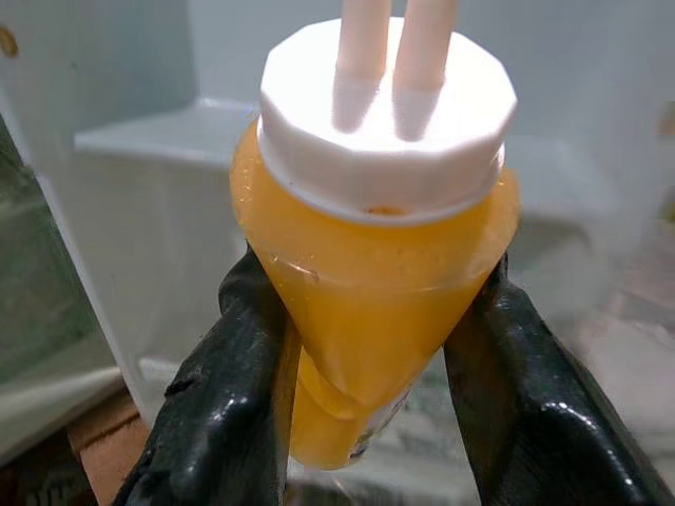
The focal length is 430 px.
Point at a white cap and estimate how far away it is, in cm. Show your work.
Location: (383, 123)
Edges: (262, 112), (513, 112)
Apparent size = 513 - 262 = 251 px
True size ≈ 3.5 cm
Distance from the camera = focal length · true size / apparent size = 430 · 3.5 / 251 = 6.0 cm
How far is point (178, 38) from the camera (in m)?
0.256
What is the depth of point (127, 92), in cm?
26.2
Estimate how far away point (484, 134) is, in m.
0.056
